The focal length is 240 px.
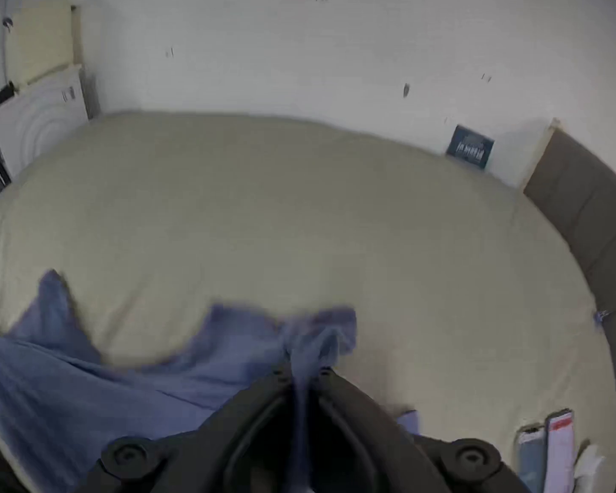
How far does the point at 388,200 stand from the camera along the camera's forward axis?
495 mm

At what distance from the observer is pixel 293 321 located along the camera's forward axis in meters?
0.283

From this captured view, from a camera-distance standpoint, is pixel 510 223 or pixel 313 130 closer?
pixel 510 223

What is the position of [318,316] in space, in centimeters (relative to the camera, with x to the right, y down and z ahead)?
(1.3, 8.7, 29.2)

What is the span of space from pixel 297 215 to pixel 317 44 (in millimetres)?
681

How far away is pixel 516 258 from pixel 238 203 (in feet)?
1.960

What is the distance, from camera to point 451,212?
498 millimetres

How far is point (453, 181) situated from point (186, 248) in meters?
0.725

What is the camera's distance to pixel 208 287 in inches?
11.86

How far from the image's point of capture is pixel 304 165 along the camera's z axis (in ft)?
1.858

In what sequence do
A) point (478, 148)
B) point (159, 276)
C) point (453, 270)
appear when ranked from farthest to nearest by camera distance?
point (478, 148), point (453, 270), point (159, 276)

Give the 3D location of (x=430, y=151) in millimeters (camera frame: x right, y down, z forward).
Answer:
(470, -367, 816)

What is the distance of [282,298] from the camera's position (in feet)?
1.001

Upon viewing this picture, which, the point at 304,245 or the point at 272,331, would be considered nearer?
the point at 272,331

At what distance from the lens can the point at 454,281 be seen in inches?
13.81

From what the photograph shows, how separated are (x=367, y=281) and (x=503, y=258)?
1.092ft

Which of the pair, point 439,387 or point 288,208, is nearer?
point 439,387

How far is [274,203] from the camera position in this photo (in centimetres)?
44.3

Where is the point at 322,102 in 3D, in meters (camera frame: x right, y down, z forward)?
(0.053, -0.528, 0.792)

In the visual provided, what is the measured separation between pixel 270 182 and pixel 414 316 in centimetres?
37.5

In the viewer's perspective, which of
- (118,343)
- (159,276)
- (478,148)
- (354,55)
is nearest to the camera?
(118,343)

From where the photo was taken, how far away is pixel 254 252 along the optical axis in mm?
353

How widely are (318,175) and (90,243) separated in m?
0.489
